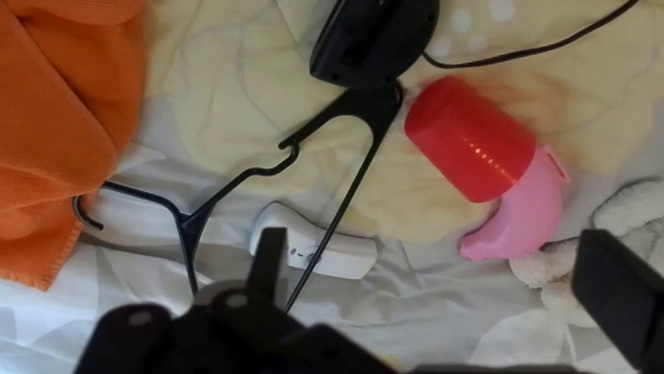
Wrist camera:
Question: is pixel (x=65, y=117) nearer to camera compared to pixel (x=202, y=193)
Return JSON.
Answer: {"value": true}

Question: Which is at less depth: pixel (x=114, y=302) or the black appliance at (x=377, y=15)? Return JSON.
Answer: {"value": "black appliance at (x=377, y=15)"}

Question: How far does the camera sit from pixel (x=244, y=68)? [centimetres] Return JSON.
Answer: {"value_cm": 42.3}

